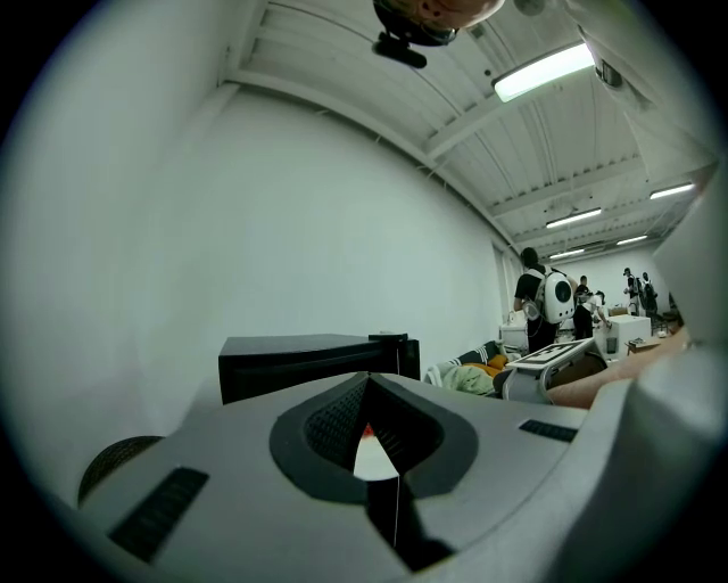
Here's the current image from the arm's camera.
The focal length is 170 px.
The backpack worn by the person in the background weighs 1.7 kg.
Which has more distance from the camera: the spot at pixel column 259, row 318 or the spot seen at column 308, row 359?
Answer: The spot at pixel column 259, row 318
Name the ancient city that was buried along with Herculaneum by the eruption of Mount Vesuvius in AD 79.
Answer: The city was Pompeii.
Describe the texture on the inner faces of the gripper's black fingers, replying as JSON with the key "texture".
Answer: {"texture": "fine mesh or grid"}
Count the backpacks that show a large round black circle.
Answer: There is one backpack with a large round black circle.
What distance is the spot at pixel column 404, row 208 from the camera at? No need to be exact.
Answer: 1403 mm
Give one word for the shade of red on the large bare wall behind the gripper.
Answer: White
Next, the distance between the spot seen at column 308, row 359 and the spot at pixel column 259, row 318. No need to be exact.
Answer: 578 mm
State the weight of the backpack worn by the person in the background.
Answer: 1.7 kg
